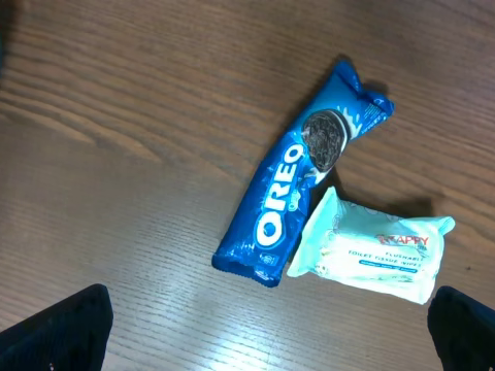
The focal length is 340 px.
<question>State the lateral offset of the packet at x=372, y=250 with respect to the gripper tips.</question>
<answer>3.2 inches to the right.</answer>
<question>What's the image-vertical offset of the blue Oreo pack at x=347, y=109 from the gripper's line in the wrist camera?</question>
<answer>0.4 inches up.</answer>
<question>Compute the distance along the gripper's forward axis from the finger tips to the packet at x=372, y=250.</question>
<answer>5.6 inches.</answer>
<question>quick check: the blue Oreo pack at x=347, y=109 left or right of the tool tip</question>
<answer>Right.</answer>
<question>How much approach distance remains between the fingertips and the blue Oreo pack at x=347, y=109?</question>
<answer>7.5 inches.</answer>
